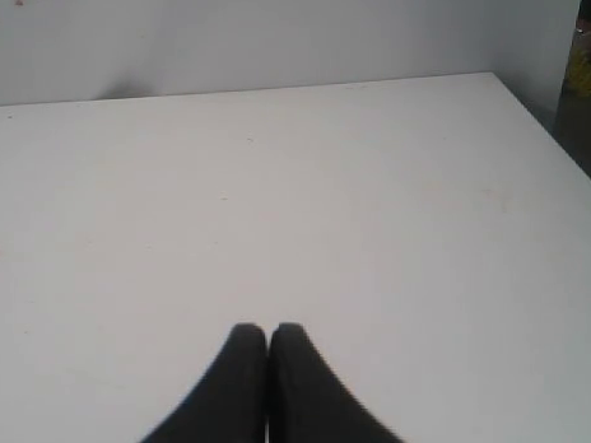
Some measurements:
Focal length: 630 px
Camera distance of the spot at pixel <303, 173> (centimeters)?
55.8 centimetres.

I need to know which is nearer the camera, the spot at pixel <382, 239> or the spot at pixel <361, 332>.
The spot at pixel <361, 332>.

Can you tell how much farther the camera is from the spot at pixel <366, 120> than from the spot at pixel <478, 217> (centimeters)?
16.1 centimetres.

Estimate how far the spot at pixel <361, 332> lies from the spot at pixel <424, 157> in the physical scene. Use centimeters.
24.2 centimetres.

What depth would a depth sensor at the camera report for the spot at pixel <125, 133> (centimeters)?
64.8 centimetres.

